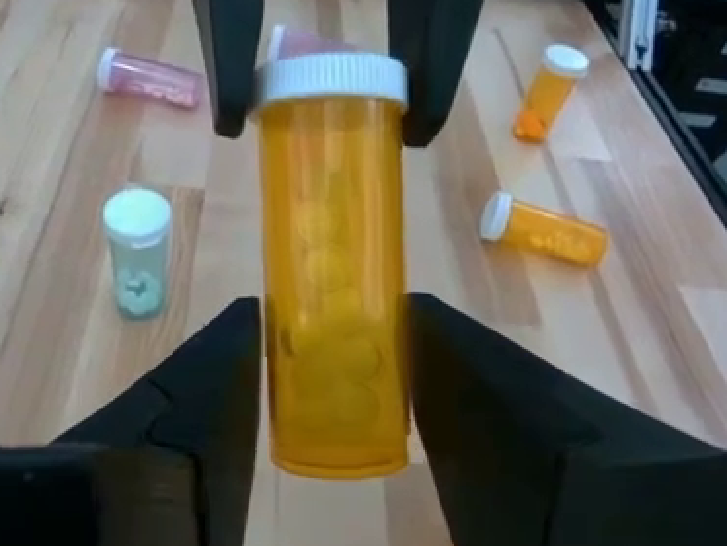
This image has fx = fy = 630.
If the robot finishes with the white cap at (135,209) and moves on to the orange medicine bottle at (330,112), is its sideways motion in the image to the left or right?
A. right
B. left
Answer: A
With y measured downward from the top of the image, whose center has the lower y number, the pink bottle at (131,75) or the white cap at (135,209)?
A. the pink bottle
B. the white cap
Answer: A
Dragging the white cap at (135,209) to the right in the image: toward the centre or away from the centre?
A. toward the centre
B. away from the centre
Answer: A
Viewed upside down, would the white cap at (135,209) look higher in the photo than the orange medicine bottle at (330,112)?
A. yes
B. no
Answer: A
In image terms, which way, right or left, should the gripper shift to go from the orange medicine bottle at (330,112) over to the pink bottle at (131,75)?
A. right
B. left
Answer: B
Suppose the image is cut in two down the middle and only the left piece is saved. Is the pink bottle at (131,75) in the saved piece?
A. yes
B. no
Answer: A
